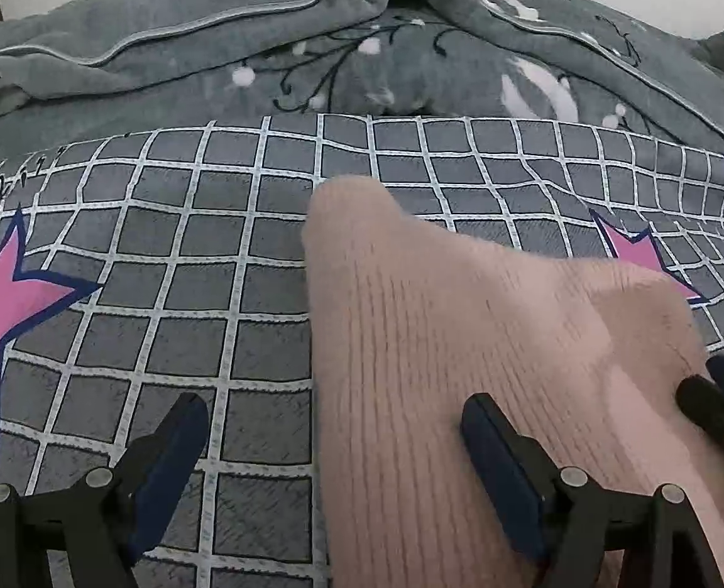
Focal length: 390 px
Query: How far apart, point to point, are the point at (x=16, y=431) and the point at (x=525, y=463) in centimeters? Reply in plain English.
Result: Roughly 20.5 cm in a straight line.
Query: Work out how far the pink ribbed knit garment at (x=466, y=363) is from the camera's viewpoint. I need it in centimeters. Reply in plain English.
Result: The camera is 12.8 cm from the pink ribbed knit garment at (x=466, y=363).
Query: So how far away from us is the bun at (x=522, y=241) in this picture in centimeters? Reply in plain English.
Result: There isn't a bun in this view.
Query: Determine whether the point at (x=605, y=244) or the point at (x=592, y=61) is closer to the camera. Reply in plain English.
Result: The point at (x=605, y=244).
Query: If I'm looking through this camera, how far away is the bunched grey blanket at (x=340, y=30) in centimeters? Reply in plain English.
Result: The bunched grey blanket at (x=340, y=30) sits about 28.2 cm away.
Query: grey checked bedsheet visible? Write 1 for yes and 0 for no.
Result: 1
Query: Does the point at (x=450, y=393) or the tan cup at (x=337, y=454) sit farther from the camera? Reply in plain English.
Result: I don't see any tan cup in this image.
